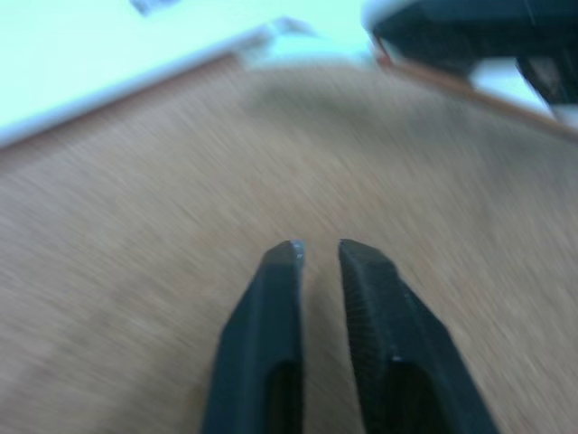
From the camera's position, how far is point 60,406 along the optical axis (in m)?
0.096

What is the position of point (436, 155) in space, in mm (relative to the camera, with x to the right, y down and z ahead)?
(80, -35, 191)

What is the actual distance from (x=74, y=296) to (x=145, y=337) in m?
0.030

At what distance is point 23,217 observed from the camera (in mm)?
139

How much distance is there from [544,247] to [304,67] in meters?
0.184

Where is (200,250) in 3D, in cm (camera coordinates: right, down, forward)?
(-3.3, 1.2, 13.5)

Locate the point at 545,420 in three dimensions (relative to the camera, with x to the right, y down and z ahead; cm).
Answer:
(7.6, 5.9, 10.4)

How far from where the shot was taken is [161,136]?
18.3 centimetres

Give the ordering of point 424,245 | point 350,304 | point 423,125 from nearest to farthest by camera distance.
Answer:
point 350,304, point 424,245, point 423,125

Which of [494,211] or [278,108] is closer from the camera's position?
[494,211]

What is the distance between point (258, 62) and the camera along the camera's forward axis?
9.90 inches

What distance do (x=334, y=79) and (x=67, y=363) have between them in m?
0.217

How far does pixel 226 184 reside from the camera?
16.2 cm

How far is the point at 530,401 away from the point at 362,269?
0.261 feet

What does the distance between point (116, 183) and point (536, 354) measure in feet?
0.574

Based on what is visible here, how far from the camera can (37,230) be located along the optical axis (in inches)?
5.33

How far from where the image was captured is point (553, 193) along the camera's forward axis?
0.177 m

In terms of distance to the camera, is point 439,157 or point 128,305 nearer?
point 128,305

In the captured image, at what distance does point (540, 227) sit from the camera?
16.0 cm

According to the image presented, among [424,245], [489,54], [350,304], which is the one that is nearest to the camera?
[350,304]

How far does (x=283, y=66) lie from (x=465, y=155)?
5.36 inches

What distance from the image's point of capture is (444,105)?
9.03 inches

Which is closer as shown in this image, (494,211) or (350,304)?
(350,304)
